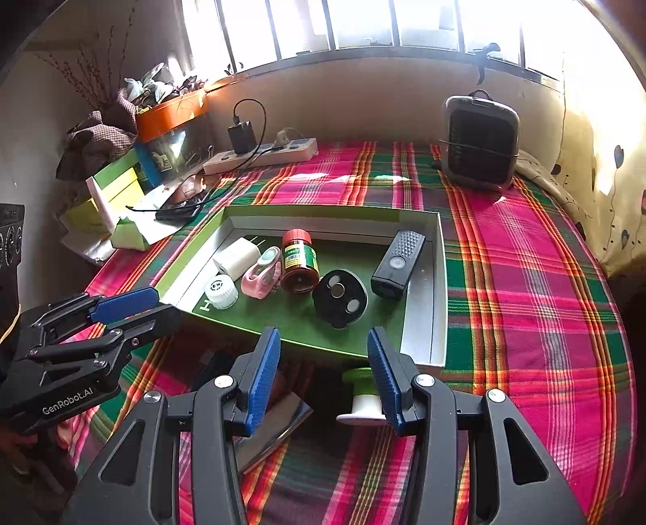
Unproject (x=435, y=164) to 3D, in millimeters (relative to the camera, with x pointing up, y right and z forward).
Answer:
(175, 187, 355)

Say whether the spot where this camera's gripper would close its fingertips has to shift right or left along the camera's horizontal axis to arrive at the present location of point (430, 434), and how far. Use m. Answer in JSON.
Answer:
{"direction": "right", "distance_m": 0.028}

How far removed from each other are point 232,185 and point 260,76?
34.0 cm

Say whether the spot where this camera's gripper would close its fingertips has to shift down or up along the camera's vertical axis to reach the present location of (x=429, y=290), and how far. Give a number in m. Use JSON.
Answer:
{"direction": "up", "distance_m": 0.021}

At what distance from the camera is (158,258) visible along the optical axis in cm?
29.5

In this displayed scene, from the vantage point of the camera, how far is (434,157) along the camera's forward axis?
38.9cm

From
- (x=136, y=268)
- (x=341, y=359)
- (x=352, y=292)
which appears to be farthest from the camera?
(x=136, y=268)

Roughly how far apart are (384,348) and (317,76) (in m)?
0.578

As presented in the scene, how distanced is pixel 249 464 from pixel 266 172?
1.424ft

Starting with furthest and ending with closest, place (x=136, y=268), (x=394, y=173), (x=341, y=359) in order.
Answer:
(x=394, y=173), (x=136, y=268), (x=341, y=359)

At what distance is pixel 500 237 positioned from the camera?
0.225 m

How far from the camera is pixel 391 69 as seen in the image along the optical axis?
0.372 m

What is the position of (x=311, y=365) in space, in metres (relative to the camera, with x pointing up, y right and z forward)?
(-0.066, -0.007, 0.165)

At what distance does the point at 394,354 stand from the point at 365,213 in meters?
0.166

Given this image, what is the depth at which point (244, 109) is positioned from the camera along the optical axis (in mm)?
538

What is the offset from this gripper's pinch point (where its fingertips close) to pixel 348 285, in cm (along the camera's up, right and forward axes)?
(2.6, 1.8, 5.2)

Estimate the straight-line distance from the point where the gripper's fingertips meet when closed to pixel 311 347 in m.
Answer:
0.014

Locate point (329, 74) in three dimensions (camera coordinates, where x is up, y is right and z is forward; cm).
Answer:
(43.4, 1.6, 42.2)

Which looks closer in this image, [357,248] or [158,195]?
[357,248]

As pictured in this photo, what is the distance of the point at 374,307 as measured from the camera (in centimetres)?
19.1

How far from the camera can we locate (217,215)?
270mm

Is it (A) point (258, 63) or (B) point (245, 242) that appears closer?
(B) point (245, 242)

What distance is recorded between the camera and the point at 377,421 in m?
0.111

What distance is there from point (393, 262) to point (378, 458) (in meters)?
0.142

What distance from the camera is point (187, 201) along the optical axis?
36.4 cm

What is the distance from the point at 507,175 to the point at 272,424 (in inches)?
15.37

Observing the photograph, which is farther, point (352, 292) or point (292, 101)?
point (292, 101)
